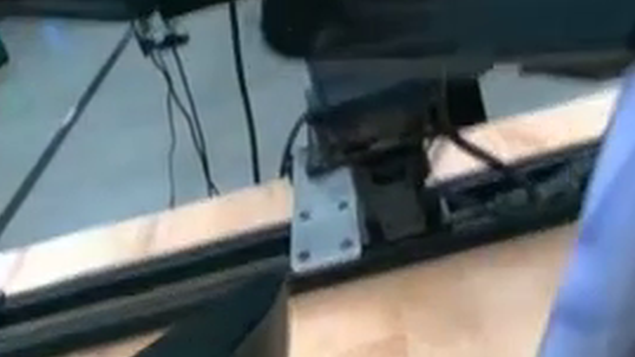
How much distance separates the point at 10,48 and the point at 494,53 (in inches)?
213.90

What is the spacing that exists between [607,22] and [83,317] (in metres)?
0.54

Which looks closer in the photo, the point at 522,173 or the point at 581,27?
the point at 581,27

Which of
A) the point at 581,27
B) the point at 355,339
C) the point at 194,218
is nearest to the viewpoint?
the point at 581,27

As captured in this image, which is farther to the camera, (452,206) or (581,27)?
(452,206)

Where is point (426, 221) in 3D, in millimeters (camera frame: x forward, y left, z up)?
(522, -75, -29)

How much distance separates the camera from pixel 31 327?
58.0 centimetres

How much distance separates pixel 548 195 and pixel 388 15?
1.383 ft

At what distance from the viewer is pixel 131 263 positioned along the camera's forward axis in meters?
0.61

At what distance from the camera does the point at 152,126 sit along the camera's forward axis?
10.538ft

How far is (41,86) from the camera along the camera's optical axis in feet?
13.65

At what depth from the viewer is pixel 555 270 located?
47.5 cm

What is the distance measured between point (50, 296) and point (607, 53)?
22.82 inches

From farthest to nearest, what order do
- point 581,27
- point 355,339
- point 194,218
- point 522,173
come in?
point 194,218 > point 522,173 > point 355,339 > point 581,27

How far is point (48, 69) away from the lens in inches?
172.80

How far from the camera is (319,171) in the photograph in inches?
24.78

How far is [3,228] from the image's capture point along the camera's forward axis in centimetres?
280.3

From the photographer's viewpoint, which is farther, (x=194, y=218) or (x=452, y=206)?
(x=194, y=218)

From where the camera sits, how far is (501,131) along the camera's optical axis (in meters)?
0.63

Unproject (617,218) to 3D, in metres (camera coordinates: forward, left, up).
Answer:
(0.078, -0.032, -0.004)

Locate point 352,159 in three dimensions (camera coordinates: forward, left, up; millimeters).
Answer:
(520, -25, 13)

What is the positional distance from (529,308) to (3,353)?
1.195ft
